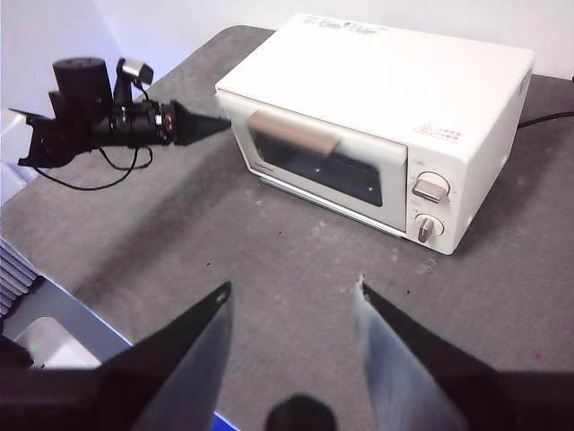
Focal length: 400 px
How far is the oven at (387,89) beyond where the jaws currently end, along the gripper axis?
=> That'd be 395 millimeters.
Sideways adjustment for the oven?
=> 113 millimeters right.
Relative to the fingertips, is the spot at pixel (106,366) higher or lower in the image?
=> The spot at pixel (106,366) is lower in the image.
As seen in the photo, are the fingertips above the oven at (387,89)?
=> No.
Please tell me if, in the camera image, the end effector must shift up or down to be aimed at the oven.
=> Up, as the camera sees it.
